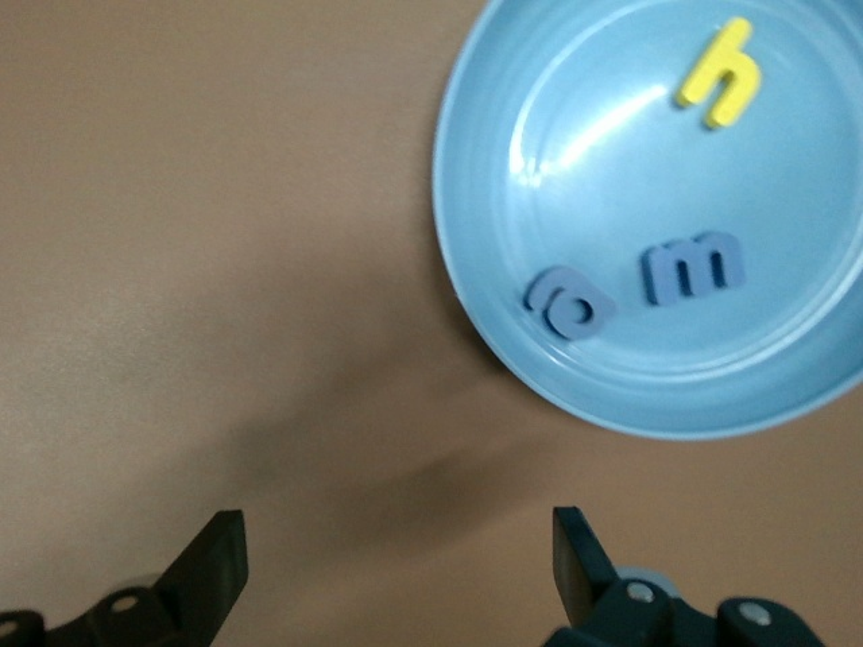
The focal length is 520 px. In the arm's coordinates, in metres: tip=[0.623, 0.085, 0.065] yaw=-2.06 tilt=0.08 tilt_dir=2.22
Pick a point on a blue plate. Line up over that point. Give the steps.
Blue plate: at (486, 291)
Spot straight below the gripper: (413, 431)
Error right in the picture ≈ 0.031 m
Error up in the picture ≈ 0.064 m
Picture right, in the arm's axes = (cos(yaw), sin(yaw)) = (cos(-2.06), sin(-2.06)) = (-0.470, -0.883)
Picture up, in the arm's axes = (-sin(yaw), cos(yaw)) = (0.883, -0.470)
Move = error right × picture right + error up × picture up = 0.031 × (-0.470, -0.883) + 0.064 × (0.883, -0.470) = (0.042, -0.057) m
New position = tip + move = (0.623, 0.085) + (0.042, -0.057) = (0.665, 0.028) m
Length of the move = √(0.042² + (-0.057)²) = 0.071 m
Lined up before moving (within 0.02 m)? 0.071 ≥ 0.02, so no
